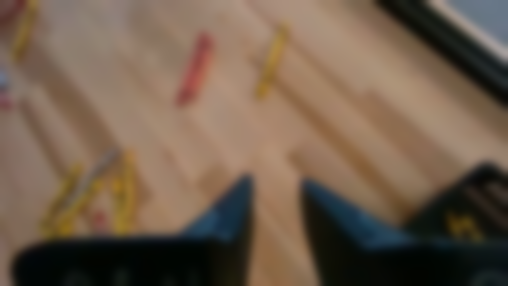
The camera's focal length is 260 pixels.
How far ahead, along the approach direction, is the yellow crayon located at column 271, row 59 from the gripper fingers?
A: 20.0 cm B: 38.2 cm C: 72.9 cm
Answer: A: 20.0 cm
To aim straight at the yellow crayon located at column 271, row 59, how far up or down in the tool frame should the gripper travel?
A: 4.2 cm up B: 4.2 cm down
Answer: A: 4.2 cm up
